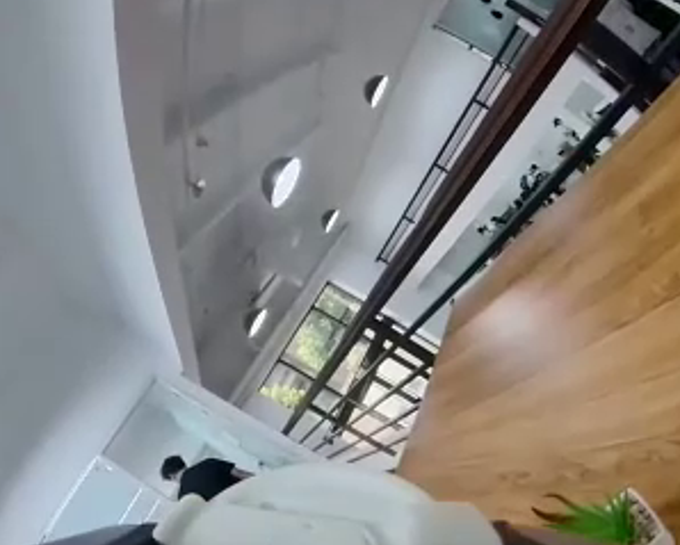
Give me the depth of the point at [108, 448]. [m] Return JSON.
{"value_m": 2.38}
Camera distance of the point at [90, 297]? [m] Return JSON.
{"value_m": 2.82}
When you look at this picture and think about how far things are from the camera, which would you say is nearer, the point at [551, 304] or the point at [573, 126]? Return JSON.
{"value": "point at [551, 304]"}
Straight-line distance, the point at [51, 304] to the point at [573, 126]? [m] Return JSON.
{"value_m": 6.58}
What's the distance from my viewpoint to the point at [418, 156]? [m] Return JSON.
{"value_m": 6.13}
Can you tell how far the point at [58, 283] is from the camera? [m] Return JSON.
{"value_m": 2.67}
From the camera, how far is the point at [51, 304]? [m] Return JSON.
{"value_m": 2.65}
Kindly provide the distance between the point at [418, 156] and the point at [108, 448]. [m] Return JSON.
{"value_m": 6.18}
